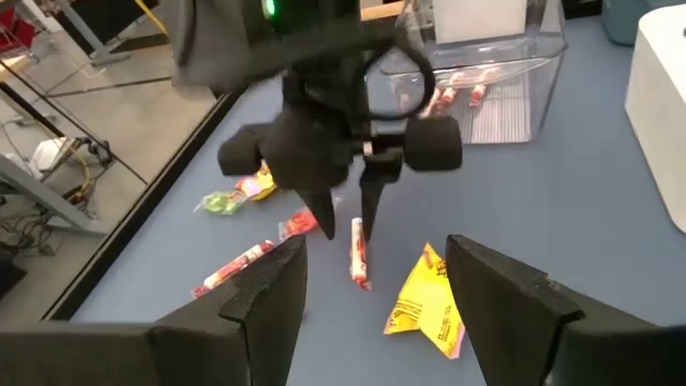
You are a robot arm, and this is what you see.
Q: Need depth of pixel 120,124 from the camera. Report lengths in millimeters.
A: 2904 mm
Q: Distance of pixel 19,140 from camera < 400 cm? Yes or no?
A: yes
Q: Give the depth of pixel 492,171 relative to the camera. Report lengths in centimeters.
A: 33.7 cm
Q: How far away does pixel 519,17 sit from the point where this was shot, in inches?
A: 17.3 in
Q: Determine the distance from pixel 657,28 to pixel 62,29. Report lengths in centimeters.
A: 557.6 cm
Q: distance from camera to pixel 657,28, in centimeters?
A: 29.0 cm
